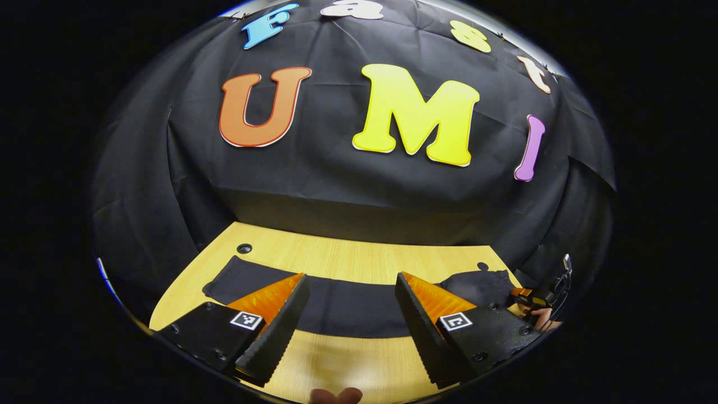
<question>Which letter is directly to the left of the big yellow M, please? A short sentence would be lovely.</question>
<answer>The orange letter U is directly to the left of the yellow M.</answer>
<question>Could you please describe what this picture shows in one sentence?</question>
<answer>A fisheye view shows a two-fingered gripper over a light wooden table, with colourful letters spelling "Fast UMI" on a black cloth backdrop behind it.</answer>
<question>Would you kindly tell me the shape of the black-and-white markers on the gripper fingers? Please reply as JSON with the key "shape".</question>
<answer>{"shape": "square"}</answer>
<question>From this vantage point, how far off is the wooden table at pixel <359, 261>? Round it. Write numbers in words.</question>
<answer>twenty-one inches</answer>
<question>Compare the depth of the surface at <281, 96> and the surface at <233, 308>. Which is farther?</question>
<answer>the surface at <281, 96></answer>
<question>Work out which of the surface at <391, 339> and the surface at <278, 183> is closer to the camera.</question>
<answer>the surface at <391, 339></answer>
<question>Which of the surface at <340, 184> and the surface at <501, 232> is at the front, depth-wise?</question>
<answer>the surface at <340, 184></answer>
